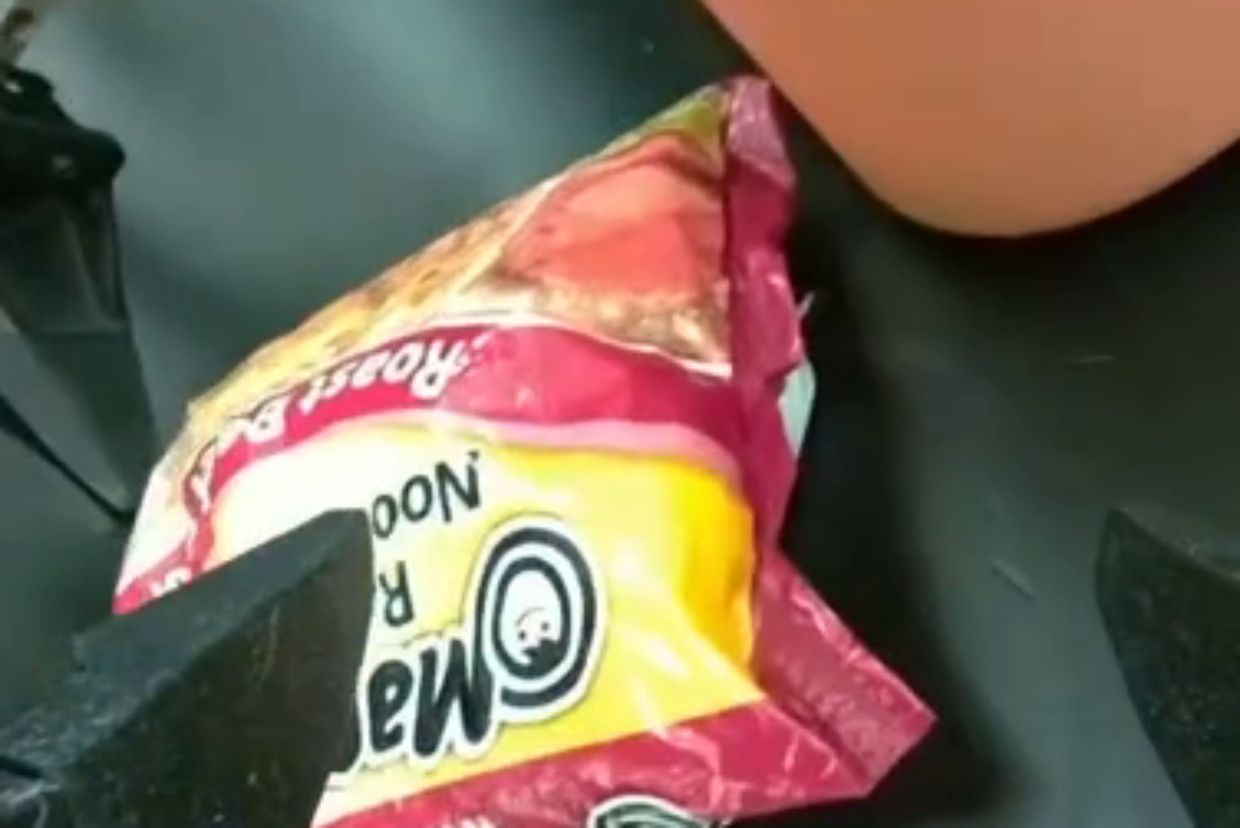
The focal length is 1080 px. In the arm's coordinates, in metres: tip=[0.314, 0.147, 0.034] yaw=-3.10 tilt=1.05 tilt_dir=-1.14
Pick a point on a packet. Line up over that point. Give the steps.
Packet: pixel (535, 555)
Where the gripper would land: (860, 632)
Error right in the image ≈ -0.032 m
Error up in the image ≈ 0.009 m
Image right, in the arm's axes = (cos(yaw), sin(yaw)) = (cos(-3.10), sin(-3.10)) = (-0.999, -0.042)
Image up, in the arm's axes = (-sin(yaw), cos(yaw)) = (0.042, -0.999)
Move = error right · image right + error up · image up = -0.032 · (-0.999, -0.042) + 0.009 · (0.042, -0.999) = (0.032, -0.008) m
Target = tip + move = (0.314, 0.147) + (0.032, -0.008) = (0.346, 0.139) m
Distance to move = √(0.032² + (-0.008)²) = 0.033 m
Already lined up (within 0.02 m)? 0.033 ≥ 0.02, so no
